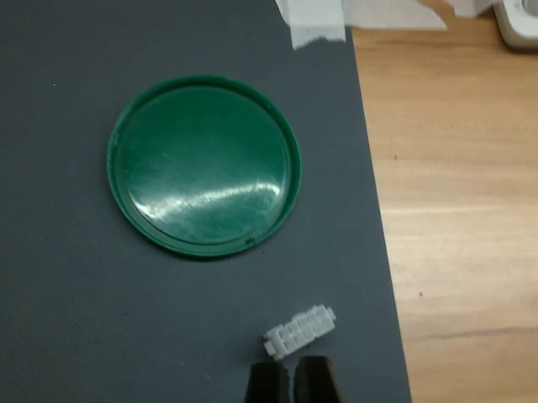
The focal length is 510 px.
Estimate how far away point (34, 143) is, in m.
0.225
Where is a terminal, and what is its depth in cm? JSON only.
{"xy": [300, 330], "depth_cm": 19.6}
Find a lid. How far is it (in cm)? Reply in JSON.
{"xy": [205, 164], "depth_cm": 23.3}
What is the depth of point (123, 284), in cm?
21.2
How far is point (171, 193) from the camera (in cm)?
22.5
